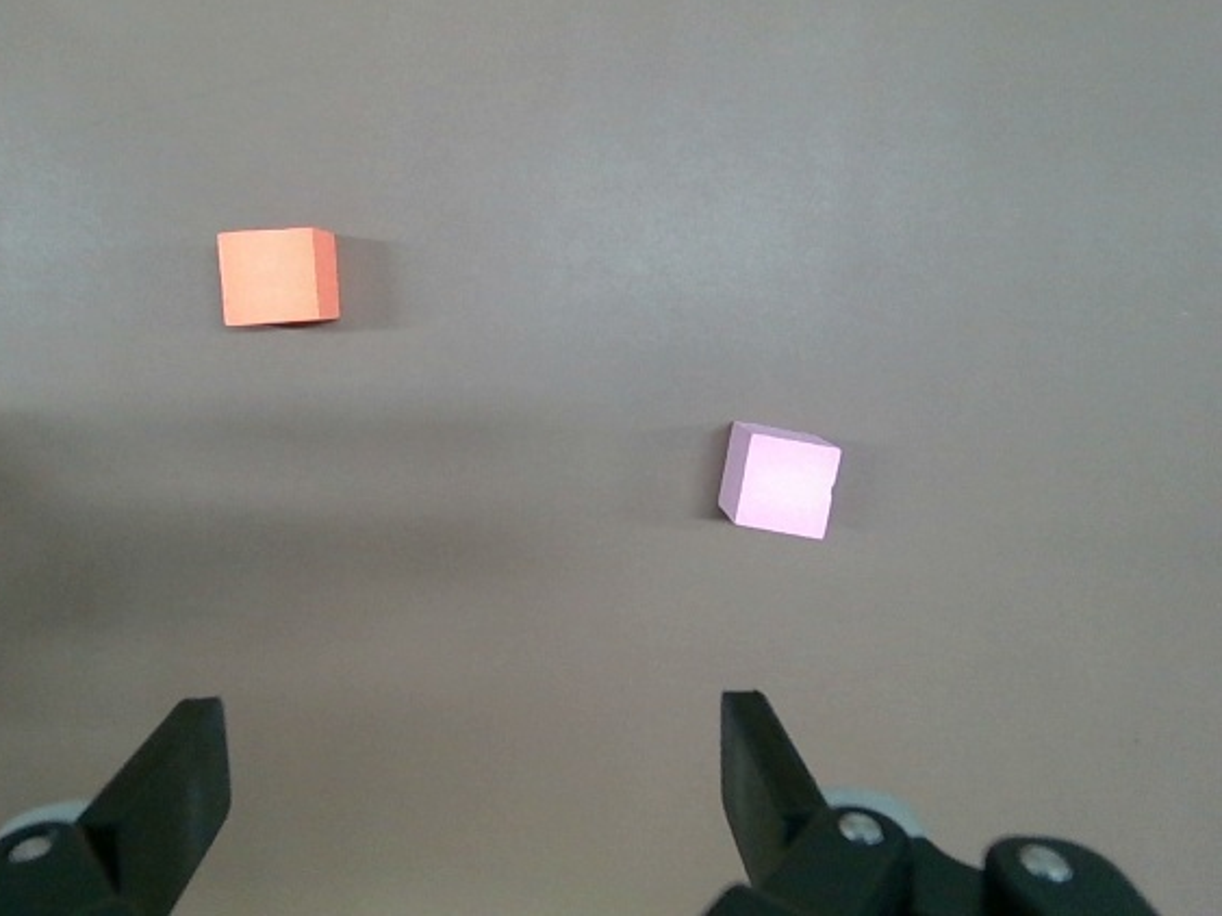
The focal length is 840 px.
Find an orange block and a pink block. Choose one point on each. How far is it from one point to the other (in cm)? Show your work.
Orange block: pixel (278, 274), depth ~ 53.6 cm
Pink block: pixel (780, 472), depth ~ 54.3 cm
Difference across the image ~ 34.6 cm
Depth difference = 54.3 - 53.6 = 0.7 cm
Distance = sqrt(difference across the image**2 + depth difference**2) = sqrt(34.6**2 + 0.7**2) = 34.6 cm
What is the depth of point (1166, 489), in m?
0.60
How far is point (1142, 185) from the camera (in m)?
0.57
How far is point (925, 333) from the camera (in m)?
0.59
